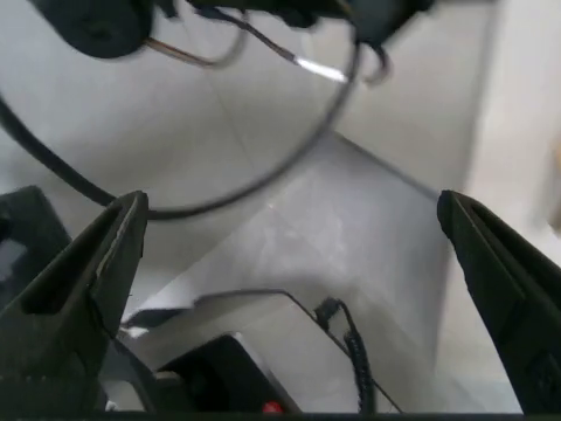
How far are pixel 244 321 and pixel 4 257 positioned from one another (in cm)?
34.1

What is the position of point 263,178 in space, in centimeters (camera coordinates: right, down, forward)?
(-4.4, -8.2, 97.1)

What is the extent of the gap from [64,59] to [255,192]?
525 millimetres

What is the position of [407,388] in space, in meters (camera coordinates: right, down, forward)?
(0.233, 0.329, 0.710)

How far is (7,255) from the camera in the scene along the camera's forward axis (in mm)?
423

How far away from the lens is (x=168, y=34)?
66.4cm

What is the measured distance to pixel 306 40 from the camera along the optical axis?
74.1 centimetres

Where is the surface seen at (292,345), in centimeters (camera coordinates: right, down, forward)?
(1.9, 20.9, 59.1)

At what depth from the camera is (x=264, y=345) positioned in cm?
59.4

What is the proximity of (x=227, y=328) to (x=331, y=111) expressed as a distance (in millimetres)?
516

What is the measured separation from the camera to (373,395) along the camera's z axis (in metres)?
0.549

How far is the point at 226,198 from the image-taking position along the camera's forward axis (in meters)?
0.952

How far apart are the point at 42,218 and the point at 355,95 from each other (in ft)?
1.863

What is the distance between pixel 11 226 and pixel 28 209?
1.07 inches

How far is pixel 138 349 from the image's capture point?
59.9 cm

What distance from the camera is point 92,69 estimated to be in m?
0.631

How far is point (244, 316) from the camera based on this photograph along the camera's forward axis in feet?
2.003
